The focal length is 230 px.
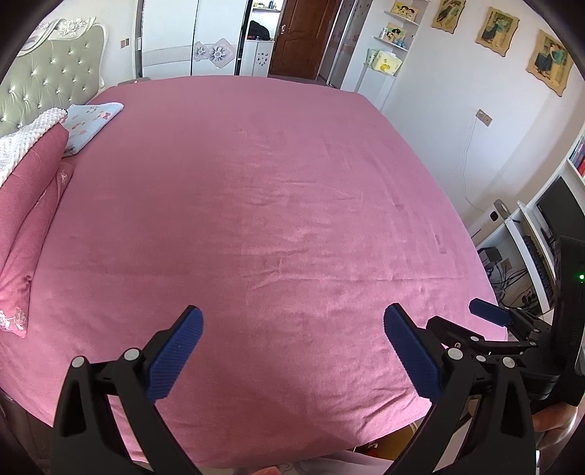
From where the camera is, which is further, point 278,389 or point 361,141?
point 361,141

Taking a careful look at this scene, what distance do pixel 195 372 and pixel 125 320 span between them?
18.5 cm

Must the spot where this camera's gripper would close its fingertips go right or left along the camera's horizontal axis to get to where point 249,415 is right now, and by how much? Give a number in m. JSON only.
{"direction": "left", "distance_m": 0.077}

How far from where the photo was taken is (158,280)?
42.2 centimetres

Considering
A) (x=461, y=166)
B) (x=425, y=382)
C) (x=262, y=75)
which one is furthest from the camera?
(x=262, y=75)

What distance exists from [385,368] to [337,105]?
133.9 cm

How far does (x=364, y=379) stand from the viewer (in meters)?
0.39

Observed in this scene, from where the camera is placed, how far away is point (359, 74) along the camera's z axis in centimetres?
223.7

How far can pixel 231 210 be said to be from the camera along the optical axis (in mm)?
559

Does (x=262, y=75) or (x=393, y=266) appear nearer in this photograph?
(x=393, y=266)

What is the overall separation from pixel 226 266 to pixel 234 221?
0.413 ft

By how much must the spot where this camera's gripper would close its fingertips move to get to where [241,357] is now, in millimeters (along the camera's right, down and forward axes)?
(-94, 175, 245)

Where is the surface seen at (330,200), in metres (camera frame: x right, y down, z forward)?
(0.111, -0.130, 0.648)

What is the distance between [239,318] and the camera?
16.56 inches

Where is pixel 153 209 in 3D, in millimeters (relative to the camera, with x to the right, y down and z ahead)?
(-369, -93, 510)

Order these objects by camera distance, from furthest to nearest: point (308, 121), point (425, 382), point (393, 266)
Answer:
1. point (308, 121)
2. point (393, 266)
3. point (425, 382)

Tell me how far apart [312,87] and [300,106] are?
0.46 m

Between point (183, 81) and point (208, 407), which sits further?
point (183, 81)

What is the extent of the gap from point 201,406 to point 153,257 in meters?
0.34

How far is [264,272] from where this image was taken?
48.4 centimetres

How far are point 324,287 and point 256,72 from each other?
262.0 centimetres

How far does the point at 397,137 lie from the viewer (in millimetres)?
1083

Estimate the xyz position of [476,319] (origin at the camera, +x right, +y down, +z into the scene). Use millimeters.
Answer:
(585, 236, 511)

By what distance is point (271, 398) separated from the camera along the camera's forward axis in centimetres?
33.9

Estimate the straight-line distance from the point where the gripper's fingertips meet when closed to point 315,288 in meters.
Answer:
0.37

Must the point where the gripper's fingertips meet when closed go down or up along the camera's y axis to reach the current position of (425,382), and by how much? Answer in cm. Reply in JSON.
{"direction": "down", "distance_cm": 2.2}

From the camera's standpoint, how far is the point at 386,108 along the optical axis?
7.780 feet
